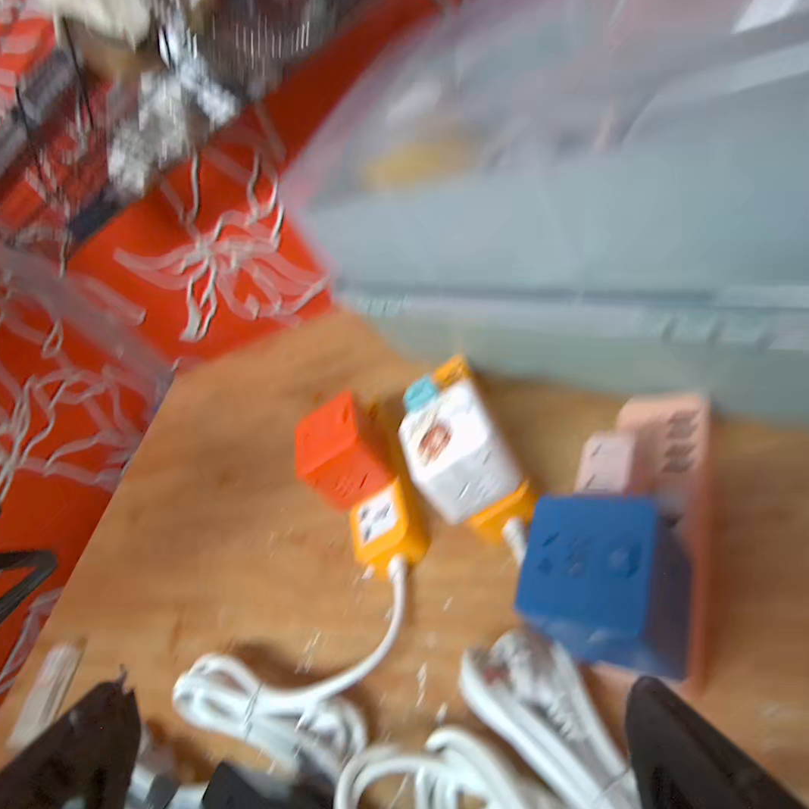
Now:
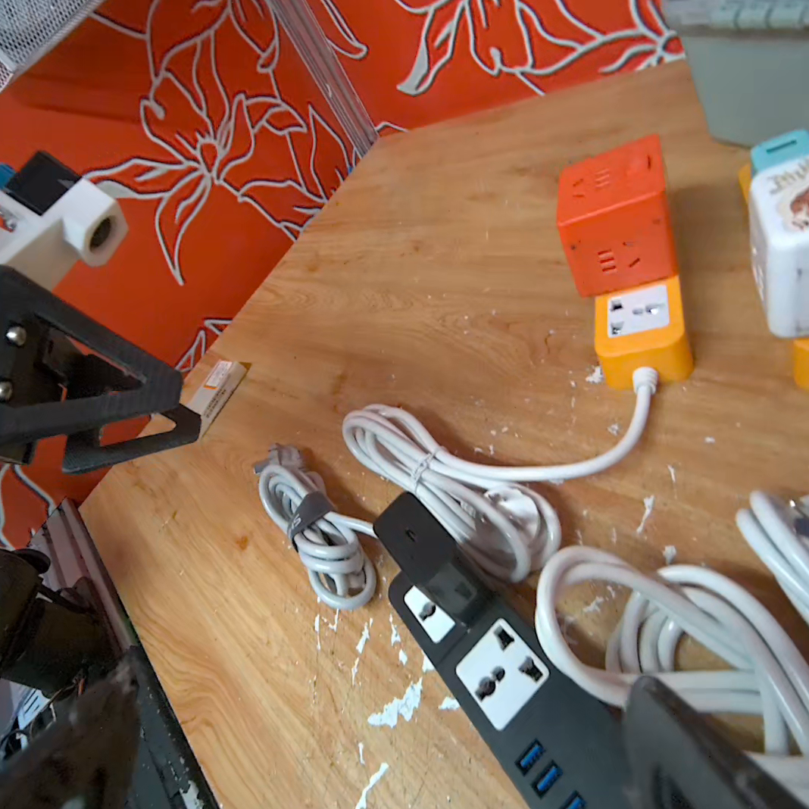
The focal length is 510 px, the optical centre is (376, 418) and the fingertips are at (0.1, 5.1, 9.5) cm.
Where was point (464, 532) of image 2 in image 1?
[294, 762]
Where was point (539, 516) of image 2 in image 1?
[343, 726]
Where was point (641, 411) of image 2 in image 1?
[400, 596]
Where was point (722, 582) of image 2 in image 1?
[461, 736]
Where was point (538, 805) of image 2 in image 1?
out of view
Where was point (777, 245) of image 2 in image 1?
[419, 476]
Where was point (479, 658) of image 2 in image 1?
out of view
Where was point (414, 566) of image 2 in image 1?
out of view
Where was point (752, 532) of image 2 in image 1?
[466, 690]
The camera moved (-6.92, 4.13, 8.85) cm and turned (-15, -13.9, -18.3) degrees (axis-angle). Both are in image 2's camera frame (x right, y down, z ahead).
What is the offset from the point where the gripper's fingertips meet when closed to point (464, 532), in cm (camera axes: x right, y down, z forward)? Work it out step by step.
In image 1: (294, 762)
Lens distortion: small
Without the rotation = (294, 762) rotated by (15, 13.9, 18.3) degrees = (350, 571)
Shift in x = 350 − 464 = -114 px
Pixels from centre = 350 − 376 = -26 px
Depth = (focal length × move right − pixels from centre × move ahead) / shift = (510 × (-6.92) − (-26) × 8.85) / (-114) = (-3529.2 − (-230.1)) / (-114) = -3299.1 / (-114) = 28.9 cm
Right of the camera ≈ 5.0 cm
Down from the camera ≈ 6.1 cm
From the fingertips = (right, down, depth) − fingertips = (5.0, 6.1, 28.9) − (0.1, 5.1, 9.5) = (4.9, 1.0, 19.4) cm
Is that point where the fingertips would close? no
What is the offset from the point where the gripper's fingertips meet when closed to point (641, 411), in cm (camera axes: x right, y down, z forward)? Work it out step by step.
In image 1: (400, 596)
Lens distortion: small
Without the rotation = (400, 596) rotated by (15, 13.9, 18.3) degrees = (486, 478)
Shift in x = 486 − 641 = -155 px
Pixels from centre = 486 − 376 = 110 px
Depth = (focal length × move right − pixels from centre × move ahead) / shift = (510 × (-6.92) − 110 × 8.85) / (-155) = (-3529.2 − 973.5) / (-155) = -4502.7 / (-155) = 29.0 cm
Right of the camera = (x − centre x) × depth / focal length = (641 − 376) × 29.0 / 510 = 15.1 cm
Down from the camera = (y − centre y) × depth / focal length = (411 − 418) × 29.0 / 510 = -0.4 cm
From the fingertips = (right, down, depth) − fingertips = (15.1, -0.4, 29.0) − (0.1, 5.1, 9.5) = (15.0, -5.5, 19.5) cm
Is that point where the fingertips would close? no
